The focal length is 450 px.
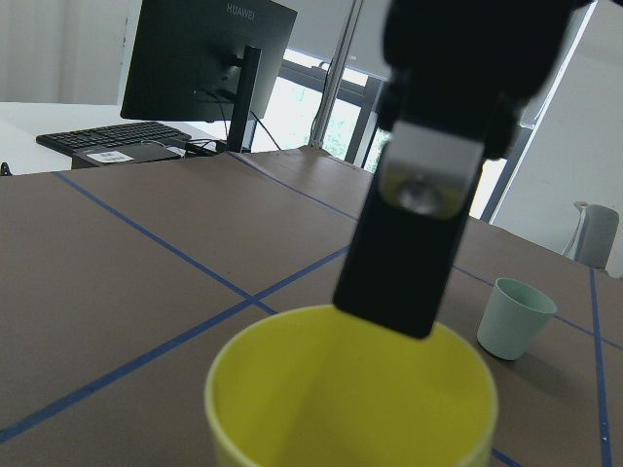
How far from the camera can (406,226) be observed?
0.320 feet

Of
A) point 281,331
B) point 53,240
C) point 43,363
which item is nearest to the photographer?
point 281,331

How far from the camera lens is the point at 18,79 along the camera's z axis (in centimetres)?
229.4

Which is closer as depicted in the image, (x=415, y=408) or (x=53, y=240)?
(x=415, y=408)

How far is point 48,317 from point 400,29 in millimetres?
435

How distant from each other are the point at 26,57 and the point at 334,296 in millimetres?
2726

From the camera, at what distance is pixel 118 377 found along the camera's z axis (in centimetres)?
37.7

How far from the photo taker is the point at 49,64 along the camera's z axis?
2244 millimetres

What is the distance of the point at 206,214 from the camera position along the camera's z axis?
71.2 centimetres

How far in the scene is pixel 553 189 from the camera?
2.040 metres

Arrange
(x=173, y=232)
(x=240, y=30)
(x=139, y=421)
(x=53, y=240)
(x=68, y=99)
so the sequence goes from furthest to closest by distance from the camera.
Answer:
(x=68, y=99), (x=240, y=30), (x=173, y=232), (x=53, y=240), (x=139, y=421)

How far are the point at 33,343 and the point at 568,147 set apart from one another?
2.153 m

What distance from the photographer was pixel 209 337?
0.454 m

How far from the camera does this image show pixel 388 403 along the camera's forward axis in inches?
5.27

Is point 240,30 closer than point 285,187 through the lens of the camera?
No

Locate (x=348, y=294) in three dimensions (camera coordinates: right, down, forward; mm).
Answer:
(9, 14, 104)

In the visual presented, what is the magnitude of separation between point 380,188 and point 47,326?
0.410 meters

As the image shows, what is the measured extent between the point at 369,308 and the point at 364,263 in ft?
0.036

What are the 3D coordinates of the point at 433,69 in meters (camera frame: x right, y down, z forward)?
(0.022, -0.030, 0.083)

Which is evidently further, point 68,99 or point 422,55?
point 68,99

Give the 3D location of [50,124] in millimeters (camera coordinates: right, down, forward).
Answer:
(-676, -288, 1165)

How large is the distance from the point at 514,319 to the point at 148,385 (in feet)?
1.362

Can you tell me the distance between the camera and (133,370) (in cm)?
38.8
